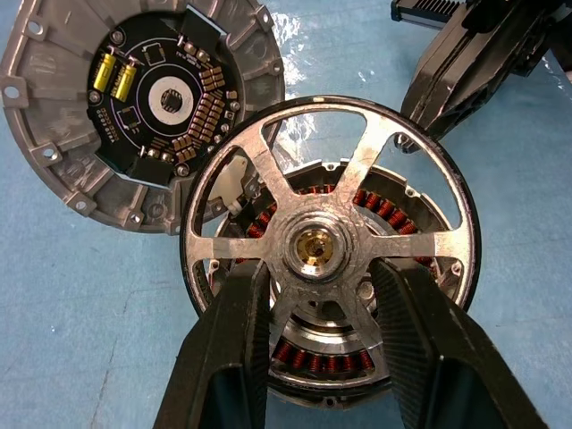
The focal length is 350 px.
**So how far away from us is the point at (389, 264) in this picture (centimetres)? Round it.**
The point at (389, 264) lies at roughly 9 centimetres from the camera.

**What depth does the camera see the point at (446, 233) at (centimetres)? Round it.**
The point at (446, 233) has a depth from the camera of 10 centimetres.

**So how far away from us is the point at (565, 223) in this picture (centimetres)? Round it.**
The depth of the point at (565, 223) is 16 centimetres.

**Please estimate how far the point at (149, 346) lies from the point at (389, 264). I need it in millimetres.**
The distance from the point at (149, 346) to the point at (389, 264) is 127 millimetres.

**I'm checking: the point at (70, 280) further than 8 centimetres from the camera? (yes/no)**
Yes

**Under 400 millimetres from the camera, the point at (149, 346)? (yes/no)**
Yes

